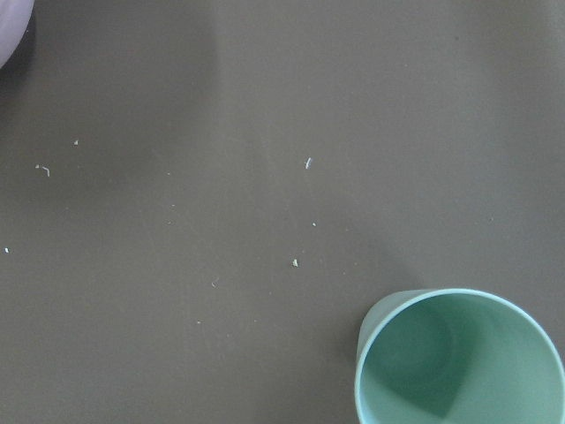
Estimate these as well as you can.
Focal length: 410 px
Operator: Depth estimate for the surface at (326, 30), please.
Robot: 252 mm
Operator: i need the depth for the surface at (267, 269)
Robot: 243 mm
Operator: Give the depth of the surface at (336, 121) relative to the camera.
Robot: 247 mm
Operator: What is the distance between the surface at (26, 377) and the surface at (326, 30), measured point to point?
Robot: 280 mm
